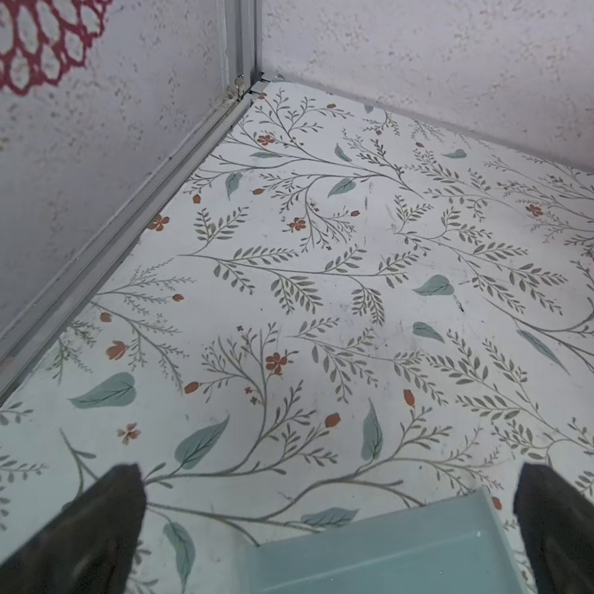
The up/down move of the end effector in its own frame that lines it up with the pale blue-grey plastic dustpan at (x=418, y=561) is 128 millimeters down.
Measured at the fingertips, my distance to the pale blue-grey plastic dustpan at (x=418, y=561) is 147 millimeters.
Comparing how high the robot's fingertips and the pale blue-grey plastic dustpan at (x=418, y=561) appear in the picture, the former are higher.
